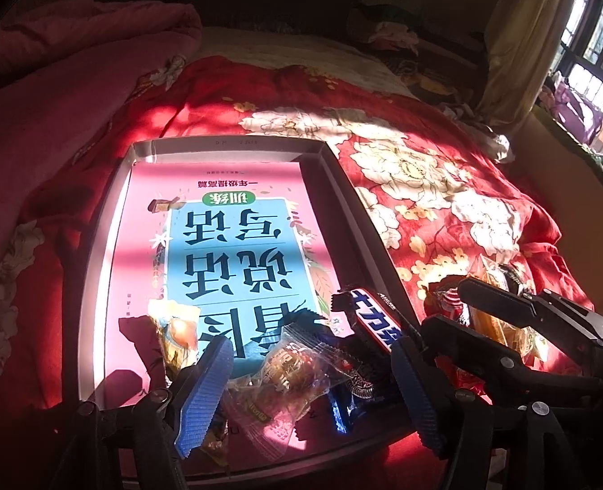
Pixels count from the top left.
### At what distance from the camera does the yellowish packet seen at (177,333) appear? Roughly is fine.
15 cm

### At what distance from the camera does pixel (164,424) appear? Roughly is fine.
6 cm

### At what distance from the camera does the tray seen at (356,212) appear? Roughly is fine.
26 cm

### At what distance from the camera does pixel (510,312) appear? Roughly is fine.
13 cm

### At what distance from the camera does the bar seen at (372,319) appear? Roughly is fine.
16 cm

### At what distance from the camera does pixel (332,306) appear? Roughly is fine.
20 cm

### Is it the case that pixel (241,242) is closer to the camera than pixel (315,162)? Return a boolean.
true

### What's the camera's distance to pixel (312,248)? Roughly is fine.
24 cm

